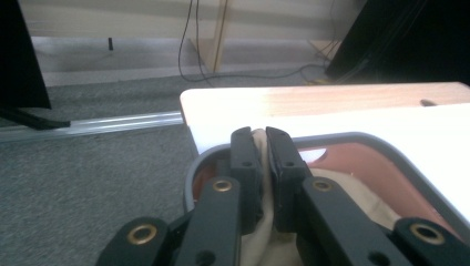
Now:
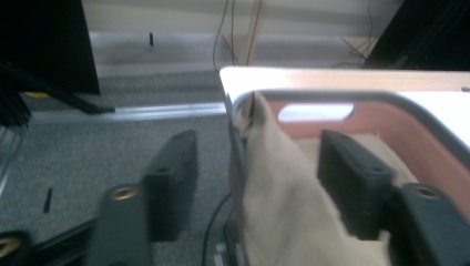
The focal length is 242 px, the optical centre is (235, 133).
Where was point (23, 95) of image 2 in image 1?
out of view
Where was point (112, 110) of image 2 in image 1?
[67, 124]
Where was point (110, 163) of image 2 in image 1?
[66, 185]
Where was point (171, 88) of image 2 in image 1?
[134, 96]
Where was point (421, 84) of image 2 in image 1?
[386, 98]
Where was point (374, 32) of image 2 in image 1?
[337, 35]
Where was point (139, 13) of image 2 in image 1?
[93, 17]
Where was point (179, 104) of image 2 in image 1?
[143, 114]
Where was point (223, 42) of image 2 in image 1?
[189, 46]
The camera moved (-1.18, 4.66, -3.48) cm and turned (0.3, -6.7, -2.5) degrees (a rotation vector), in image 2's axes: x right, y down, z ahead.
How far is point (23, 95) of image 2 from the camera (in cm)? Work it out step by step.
Match in image 1: out of view, so can't triangulate
Depth ≈ 110.7 cm
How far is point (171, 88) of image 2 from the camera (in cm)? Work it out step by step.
Match in image 1: (134, 96)
Lens distortion: small
Corrected for the turn = (134, 96) rotated by (-0.3, 6.7, 2.5) degrees = (167, 95)
Parallax in y = 95 − 88 = 7 px, too small to triangulate
Depth ≈ 133.4 cm
